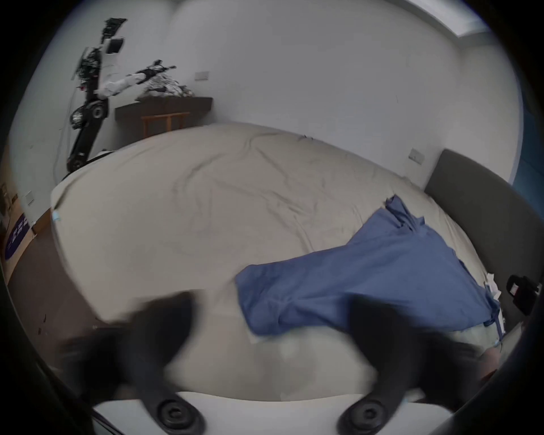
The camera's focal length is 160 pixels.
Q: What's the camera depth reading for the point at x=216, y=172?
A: about 0.396 meters
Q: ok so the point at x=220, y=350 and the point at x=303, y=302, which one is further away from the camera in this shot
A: the point at x=303, y=302
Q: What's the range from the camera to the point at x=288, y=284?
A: about 0.189 meters
